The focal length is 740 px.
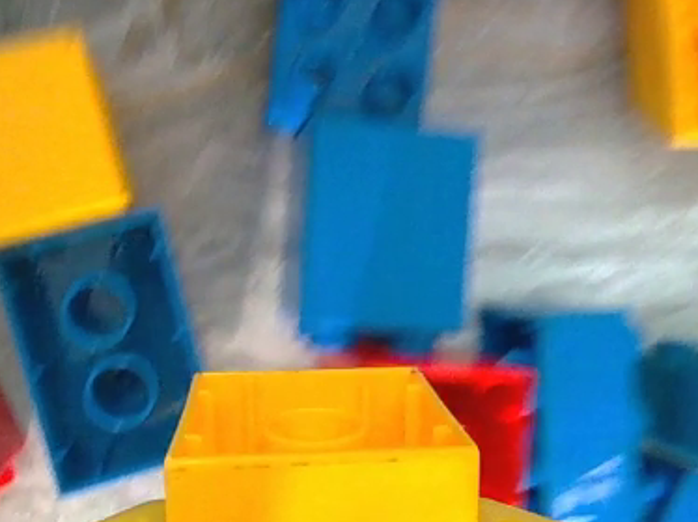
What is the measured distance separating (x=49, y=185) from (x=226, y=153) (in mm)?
46

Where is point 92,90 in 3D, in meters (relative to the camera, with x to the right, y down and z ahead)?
(-0.044, -0.030, 0.124)

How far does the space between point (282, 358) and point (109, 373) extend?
0.133 feet

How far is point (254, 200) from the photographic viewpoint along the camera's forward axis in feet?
0.531

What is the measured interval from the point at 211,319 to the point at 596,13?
0.381ft

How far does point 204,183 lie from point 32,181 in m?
0.043

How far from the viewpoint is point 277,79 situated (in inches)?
5.64

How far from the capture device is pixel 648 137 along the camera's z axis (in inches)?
7.15

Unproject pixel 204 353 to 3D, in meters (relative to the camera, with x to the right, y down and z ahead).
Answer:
(-0.032, 0.020, 0.160)

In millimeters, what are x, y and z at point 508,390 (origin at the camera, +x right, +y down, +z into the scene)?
(28, 23, 133)

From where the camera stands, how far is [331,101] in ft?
0.475

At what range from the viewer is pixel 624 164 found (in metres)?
0.181

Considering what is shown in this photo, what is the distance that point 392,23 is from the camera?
5.82 inches

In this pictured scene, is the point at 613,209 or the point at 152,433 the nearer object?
the point at 152,433

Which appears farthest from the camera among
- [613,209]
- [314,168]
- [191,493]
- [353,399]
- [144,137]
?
[613,209]

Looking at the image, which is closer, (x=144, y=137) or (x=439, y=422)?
(x=439, y=422)

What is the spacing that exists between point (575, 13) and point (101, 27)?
11.0 centimetres

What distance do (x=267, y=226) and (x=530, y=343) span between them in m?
0.061

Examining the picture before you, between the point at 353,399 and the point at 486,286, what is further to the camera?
the point at 486,286

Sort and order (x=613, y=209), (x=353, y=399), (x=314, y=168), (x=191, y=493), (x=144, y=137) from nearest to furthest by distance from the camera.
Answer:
(x=191, y=493) → (x=353, y=399) → (x=314, y=168) → (x=144, y=137) → (x=613, y=209)

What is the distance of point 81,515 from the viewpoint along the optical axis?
0.154 meters

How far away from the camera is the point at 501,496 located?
13.3cm

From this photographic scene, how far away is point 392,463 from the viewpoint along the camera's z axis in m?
0.074
